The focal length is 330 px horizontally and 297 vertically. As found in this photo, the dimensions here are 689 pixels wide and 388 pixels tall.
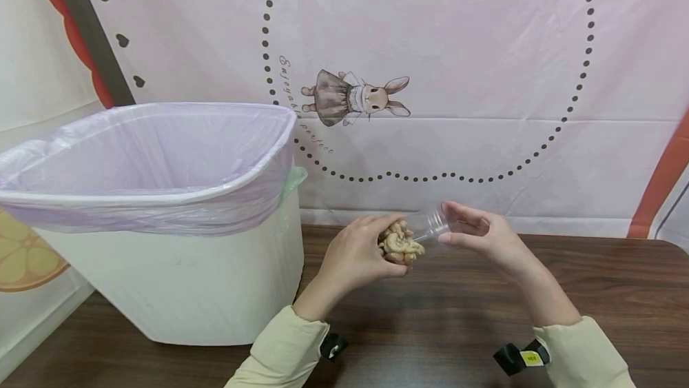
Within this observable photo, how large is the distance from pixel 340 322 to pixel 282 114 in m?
0.325

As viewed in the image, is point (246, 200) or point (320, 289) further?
point (320, 289)

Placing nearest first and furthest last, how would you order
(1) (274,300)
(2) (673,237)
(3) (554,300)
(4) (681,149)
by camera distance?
(3) (554,300), (1) (274,300), (4) (681,149), (2) (673,237)

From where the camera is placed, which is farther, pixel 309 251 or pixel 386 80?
pixel 309 251

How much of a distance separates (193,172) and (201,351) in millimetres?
261

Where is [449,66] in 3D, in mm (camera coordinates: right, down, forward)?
(160, -216, 475)

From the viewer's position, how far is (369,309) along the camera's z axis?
1.592ft

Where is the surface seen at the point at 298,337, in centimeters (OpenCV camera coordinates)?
(-4.3, 15.3, 32.6)

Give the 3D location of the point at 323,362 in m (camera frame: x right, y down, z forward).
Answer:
(-0.025, 0.238, 0.428)

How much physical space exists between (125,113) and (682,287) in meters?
0.859

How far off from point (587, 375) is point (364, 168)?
17.05 inches

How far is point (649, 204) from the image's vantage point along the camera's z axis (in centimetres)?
52.1

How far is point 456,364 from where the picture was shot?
0.403 m

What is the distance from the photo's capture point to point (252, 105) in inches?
17.50

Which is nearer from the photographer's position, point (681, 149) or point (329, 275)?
point (329, 275)

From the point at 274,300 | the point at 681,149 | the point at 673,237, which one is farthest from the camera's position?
the point at 673,237

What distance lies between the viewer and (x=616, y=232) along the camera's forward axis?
1.822 ft

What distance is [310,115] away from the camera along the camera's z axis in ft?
1.778

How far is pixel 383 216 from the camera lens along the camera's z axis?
41.0 cm

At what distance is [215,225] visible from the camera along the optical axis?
11.77 inches

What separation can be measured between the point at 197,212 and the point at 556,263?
0.552m

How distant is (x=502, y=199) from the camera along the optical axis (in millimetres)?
567

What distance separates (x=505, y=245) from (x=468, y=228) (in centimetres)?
7.7
